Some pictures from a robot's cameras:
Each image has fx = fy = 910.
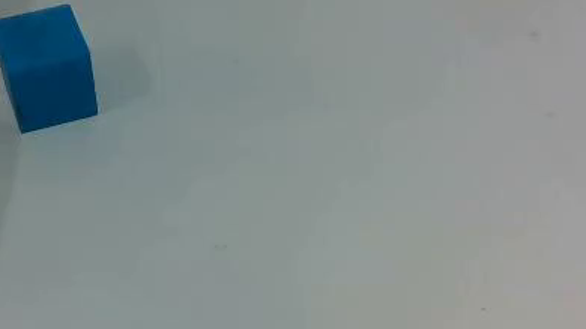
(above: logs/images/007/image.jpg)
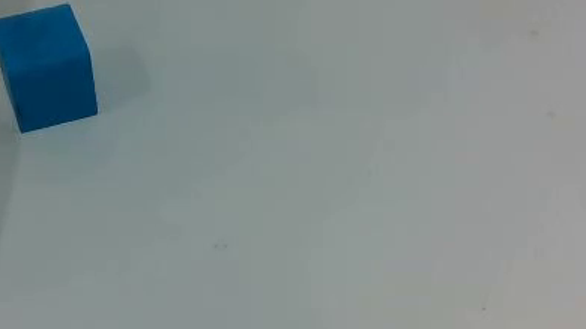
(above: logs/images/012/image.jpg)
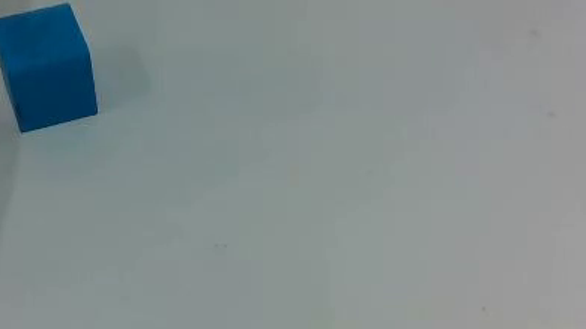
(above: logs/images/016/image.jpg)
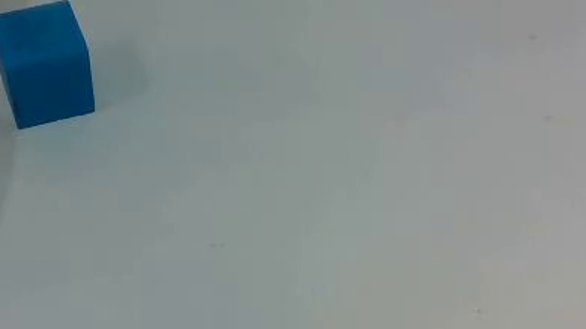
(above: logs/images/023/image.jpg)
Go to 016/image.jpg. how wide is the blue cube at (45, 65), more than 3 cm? Yes.
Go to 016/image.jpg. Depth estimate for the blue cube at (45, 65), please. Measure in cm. That's 51.5 cm.
